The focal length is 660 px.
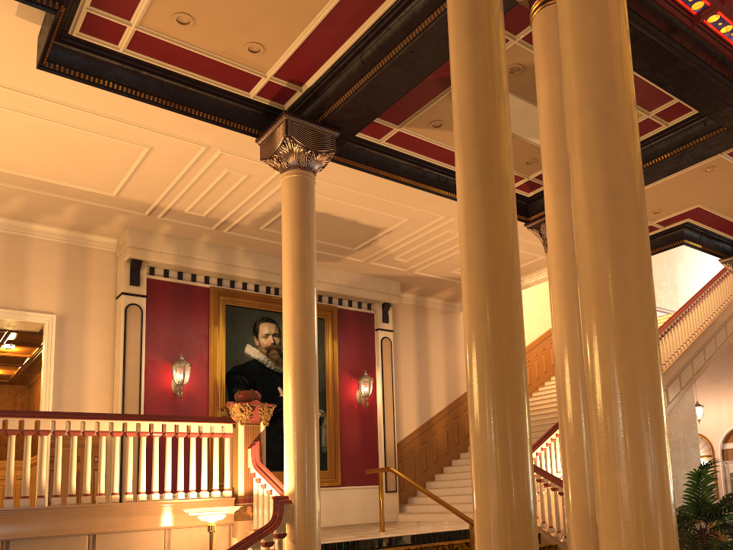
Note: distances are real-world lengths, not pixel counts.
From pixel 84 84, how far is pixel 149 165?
2.34m

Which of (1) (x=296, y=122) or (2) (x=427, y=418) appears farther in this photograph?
(2) (x=427, y=418)

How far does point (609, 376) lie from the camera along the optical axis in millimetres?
2917

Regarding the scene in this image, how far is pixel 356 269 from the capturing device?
12.9 m

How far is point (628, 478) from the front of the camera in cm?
274

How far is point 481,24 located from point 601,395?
2.45 meters

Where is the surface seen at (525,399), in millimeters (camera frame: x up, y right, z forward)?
(-683, 887, 3569)

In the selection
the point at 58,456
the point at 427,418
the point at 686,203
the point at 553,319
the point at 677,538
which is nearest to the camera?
the point at 677,538

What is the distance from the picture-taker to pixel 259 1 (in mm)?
6148

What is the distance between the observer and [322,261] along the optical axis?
12386mm

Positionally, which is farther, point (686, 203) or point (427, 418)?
point (427, 418)

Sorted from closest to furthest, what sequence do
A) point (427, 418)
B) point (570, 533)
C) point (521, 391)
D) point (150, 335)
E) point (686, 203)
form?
point (521, 391) < point (570, 533) < point (686, 203) < point (150, 335) < point (427, 418)

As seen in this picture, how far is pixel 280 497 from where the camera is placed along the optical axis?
610cm

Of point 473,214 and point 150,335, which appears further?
point 150,335

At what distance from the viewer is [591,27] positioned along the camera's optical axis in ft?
11.3

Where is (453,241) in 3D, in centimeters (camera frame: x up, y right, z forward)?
(56, 150, 1166)

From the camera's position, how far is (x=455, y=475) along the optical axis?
1298cm

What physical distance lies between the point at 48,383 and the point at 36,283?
1.52 m

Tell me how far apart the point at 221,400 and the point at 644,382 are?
9133 mm

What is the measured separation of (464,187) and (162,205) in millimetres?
7013

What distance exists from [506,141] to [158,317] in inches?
323

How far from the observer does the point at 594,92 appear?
11.0ft

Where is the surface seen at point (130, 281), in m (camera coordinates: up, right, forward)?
(-0.13, -3.69, 10.77)
